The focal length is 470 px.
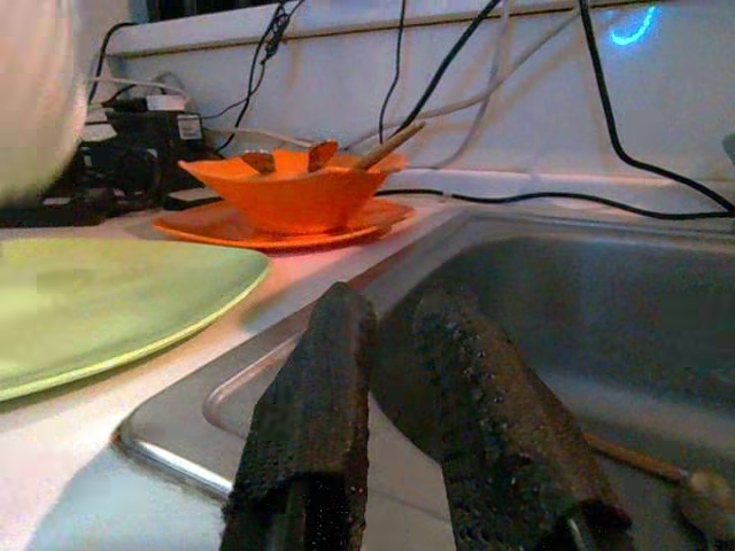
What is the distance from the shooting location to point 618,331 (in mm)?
431

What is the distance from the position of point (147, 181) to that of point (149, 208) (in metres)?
0.05

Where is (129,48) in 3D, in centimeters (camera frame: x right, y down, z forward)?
(-38.1, -35.9, 73.6)

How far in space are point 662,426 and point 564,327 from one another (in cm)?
12.2

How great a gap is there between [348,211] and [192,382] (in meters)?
0.24

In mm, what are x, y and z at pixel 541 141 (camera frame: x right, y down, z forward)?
(191, -143, 503)

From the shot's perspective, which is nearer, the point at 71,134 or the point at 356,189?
the point at 71,134

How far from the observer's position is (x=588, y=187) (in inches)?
19.21

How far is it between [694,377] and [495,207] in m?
0.24

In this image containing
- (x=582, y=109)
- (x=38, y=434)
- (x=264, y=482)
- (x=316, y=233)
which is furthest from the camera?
(x=582, y=109)

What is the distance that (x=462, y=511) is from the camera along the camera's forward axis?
6.7cm

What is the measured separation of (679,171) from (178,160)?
0.61 meters

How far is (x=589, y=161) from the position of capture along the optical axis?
0.49 m

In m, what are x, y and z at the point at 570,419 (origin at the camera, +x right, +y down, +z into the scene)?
(0.029, 0.021, 0.065)

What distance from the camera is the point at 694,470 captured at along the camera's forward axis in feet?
1.26

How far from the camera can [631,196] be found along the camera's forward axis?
470mm

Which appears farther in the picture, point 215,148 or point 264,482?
point 215,148

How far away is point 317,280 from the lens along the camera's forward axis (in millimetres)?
314

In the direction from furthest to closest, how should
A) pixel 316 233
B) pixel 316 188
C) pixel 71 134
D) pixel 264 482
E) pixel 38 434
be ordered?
1. pixel 316 233
2. pixel 316 188
3. pixel 71 134
4. pixel 38 434
5. pixel 264 482

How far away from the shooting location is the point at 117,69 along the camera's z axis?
77.1cm

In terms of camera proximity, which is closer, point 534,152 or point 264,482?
point 264,482

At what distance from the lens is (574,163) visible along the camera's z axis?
1.631 feet

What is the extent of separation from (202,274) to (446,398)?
25.6cm
